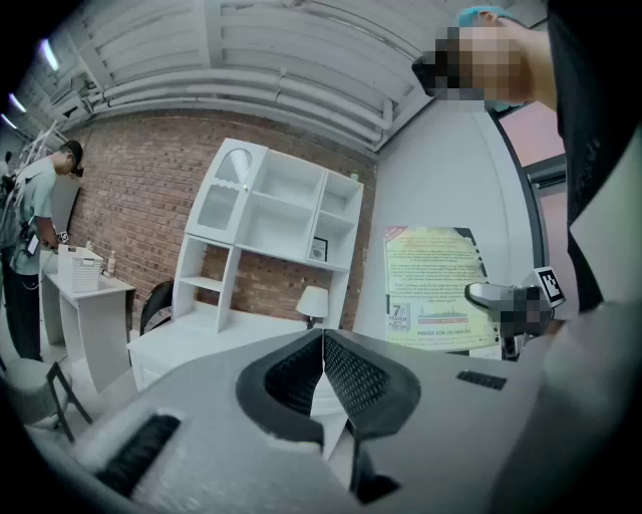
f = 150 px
The actual distance between the point at 200,333 and the point at 251,313 is close to 40.9 centimetres.
Along the camera's viewing axis, the point at 399,198 is 108.0 centimetres out.
Going straight from the point at 399,198 to the point at 359,125 covers 72.2 centimetres.
Of the point at 359,125 and the point at 200,333, the one in front from the camera's view is the point at 200,333.
The distance from the camera to the point at 302,217 is 103.2 centimetres.
From where the picture was taken, the point at 259,186 is about 93.0 centimetres away.
Relative to the camera, the point at 295,281 sits at a depth of 113.5 centimetres.
The distance between the lens and the point at 251,313 is 102.2 centimetres.
